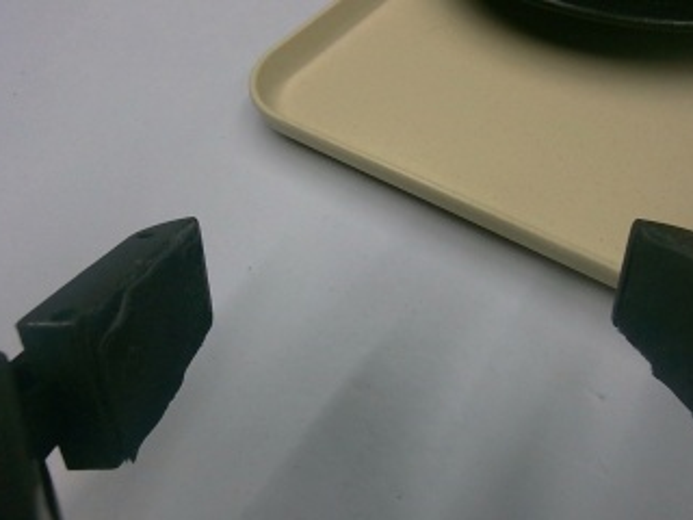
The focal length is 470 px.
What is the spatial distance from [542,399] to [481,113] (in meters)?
0.11

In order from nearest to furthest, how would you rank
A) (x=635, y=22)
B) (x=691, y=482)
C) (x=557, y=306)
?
1. (x=691, y=482)
2. (x=557, y=306)
3. (x=635, y=22)

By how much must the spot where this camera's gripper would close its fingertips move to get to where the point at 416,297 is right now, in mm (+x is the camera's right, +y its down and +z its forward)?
(4, 9, 31)

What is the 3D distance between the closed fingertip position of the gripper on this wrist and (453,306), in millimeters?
33

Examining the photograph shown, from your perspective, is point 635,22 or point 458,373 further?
point 635,22

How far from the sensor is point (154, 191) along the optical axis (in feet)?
0.60

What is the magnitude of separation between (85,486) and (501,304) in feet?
0.40

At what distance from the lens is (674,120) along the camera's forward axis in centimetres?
16.4

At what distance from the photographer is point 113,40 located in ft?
0.85

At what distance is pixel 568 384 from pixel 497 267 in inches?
1.58

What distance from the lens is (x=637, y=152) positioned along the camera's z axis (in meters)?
0.16

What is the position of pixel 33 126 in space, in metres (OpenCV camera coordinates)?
(-0.140, -0.060, 0.220)

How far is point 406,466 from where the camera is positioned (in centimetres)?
11.5

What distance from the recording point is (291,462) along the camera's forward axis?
119mm

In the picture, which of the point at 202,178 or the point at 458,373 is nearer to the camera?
the point at 458,373

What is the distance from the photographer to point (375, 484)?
113 millimetres

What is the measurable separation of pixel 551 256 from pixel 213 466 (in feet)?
0.36

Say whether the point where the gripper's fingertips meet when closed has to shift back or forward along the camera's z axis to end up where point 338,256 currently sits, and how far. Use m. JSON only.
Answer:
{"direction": "forward", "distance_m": 0.044}

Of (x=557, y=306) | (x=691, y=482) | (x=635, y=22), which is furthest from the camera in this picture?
(x=635, y=22)

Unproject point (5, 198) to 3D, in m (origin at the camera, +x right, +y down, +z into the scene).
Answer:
(-0.134, -0.024, 0.194)

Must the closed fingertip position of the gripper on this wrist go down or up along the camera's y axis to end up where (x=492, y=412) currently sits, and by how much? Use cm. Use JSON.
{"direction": "down", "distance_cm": 3.7}

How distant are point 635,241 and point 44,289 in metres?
0.17

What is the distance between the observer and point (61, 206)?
187mm

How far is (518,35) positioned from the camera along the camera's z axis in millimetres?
209

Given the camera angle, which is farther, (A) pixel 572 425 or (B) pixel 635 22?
(B) pixel 635 22

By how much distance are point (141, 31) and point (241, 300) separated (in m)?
0.19

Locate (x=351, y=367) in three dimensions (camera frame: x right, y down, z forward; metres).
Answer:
(0.002, 0.030, 0.132)
